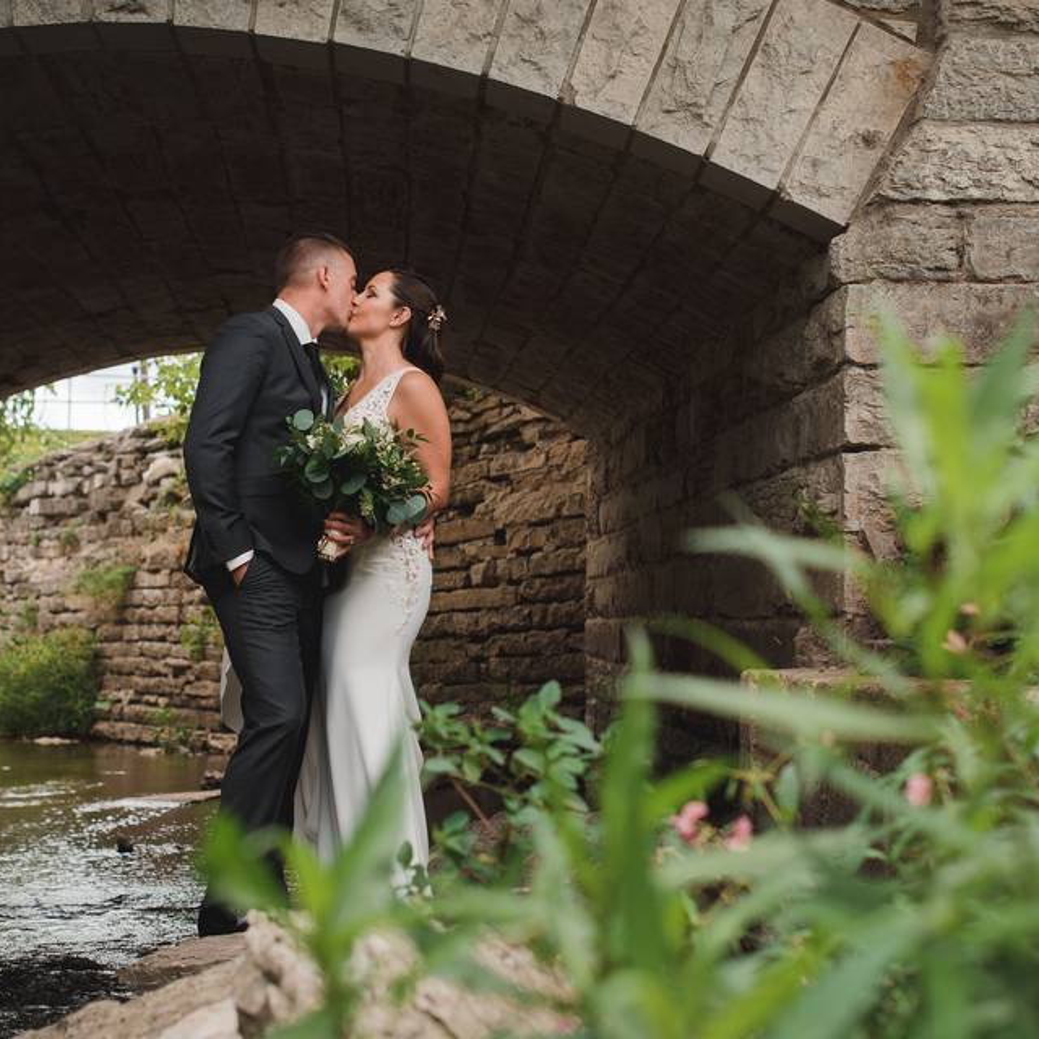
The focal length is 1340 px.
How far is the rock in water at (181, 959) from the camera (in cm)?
307.8
